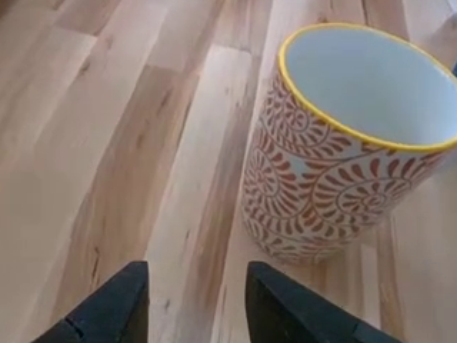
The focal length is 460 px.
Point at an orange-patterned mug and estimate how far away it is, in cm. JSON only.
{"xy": [373, 115], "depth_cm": 24.1}
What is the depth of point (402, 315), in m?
0.253
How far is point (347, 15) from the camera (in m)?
0.445
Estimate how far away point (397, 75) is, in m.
0.224
